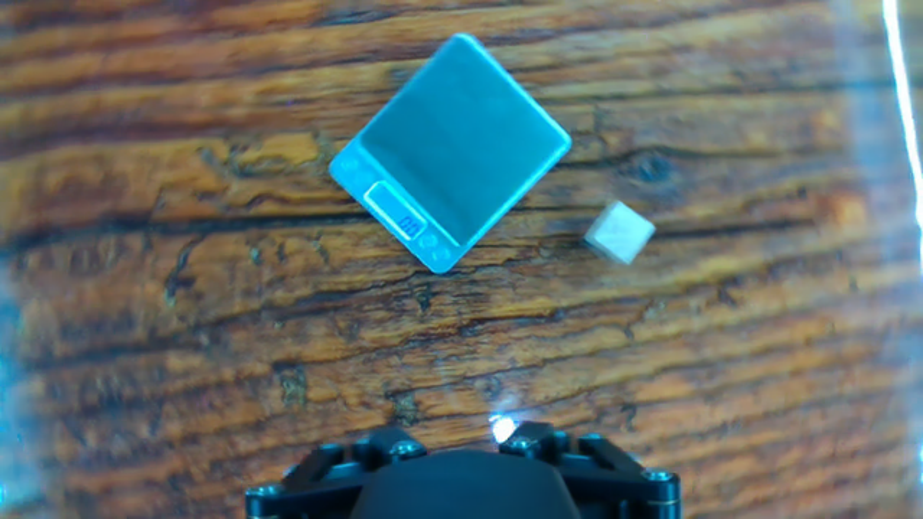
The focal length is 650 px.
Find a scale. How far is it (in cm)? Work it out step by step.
Location: (459, 144)
Edge pixels: (381, 223), (518, 85)
Span in the image = sqrt((518 - 381)^2 + (223 - 85)^2) = 194 px
True span ≈ 12.8 cm
Depth = focal length * true span / span in the image = 650 * 12.8 / 194 = 42.9 cm
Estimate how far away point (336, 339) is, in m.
0.440
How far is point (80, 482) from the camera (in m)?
0.441
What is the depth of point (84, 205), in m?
0.437
